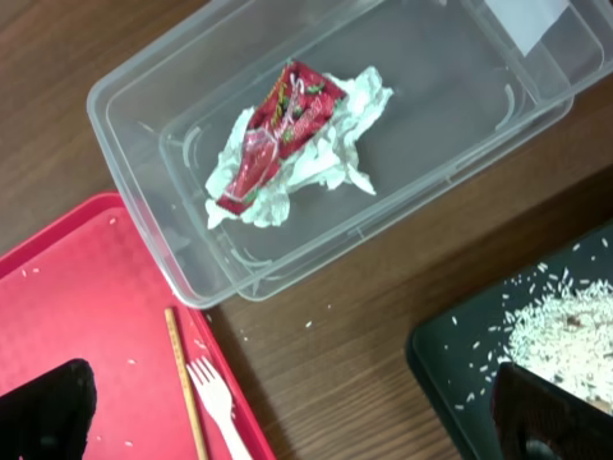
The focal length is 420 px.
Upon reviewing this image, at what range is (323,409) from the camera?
1.130 ft

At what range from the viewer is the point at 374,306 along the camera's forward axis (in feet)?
1.142

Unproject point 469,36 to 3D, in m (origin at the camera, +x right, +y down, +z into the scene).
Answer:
(0.140, -0.167, 0.359)

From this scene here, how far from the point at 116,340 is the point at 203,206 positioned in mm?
149

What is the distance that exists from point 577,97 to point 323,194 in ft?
0.726

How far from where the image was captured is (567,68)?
0.936 feet

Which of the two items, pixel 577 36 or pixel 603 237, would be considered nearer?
pixel 577 36

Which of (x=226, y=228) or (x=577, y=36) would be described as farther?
(x=226, y=228)

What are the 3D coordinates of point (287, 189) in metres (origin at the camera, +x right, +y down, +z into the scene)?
(-0.015, -0.033, 0.342)

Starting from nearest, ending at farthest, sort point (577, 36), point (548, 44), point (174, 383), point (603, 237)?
1. point (577, 36)
2. point (548, 44)
3. point (603, 237)
4. point (174, 383)

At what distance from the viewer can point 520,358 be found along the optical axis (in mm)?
323

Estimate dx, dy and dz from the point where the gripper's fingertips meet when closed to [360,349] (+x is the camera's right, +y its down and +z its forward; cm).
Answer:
(4.8, 6.5, 25.1)

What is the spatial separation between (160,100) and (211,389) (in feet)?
0.819

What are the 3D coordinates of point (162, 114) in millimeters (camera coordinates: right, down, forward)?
(-128, -103, 364)

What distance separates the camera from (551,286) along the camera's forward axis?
1.069 feet

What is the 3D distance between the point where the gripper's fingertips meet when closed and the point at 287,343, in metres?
0.268

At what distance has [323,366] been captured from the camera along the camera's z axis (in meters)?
0.349

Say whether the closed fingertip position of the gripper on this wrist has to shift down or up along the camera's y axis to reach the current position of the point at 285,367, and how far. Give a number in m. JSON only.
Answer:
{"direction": "down", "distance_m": 0.083}

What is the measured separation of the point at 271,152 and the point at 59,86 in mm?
269

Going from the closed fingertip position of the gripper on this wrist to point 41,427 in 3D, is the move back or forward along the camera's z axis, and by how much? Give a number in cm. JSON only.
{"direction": "back", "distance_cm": 2.1}

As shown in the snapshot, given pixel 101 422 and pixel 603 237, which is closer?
pixel 603 237

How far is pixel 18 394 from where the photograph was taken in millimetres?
71

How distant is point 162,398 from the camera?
1.193 ft

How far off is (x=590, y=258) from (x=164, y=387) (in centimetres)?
36.8

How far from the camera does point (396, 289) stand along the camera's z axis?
347 millimetres

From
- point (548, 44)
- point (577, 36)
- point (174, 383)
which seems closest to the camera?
point (577, 36)

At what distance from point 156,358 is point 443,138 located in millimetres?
317
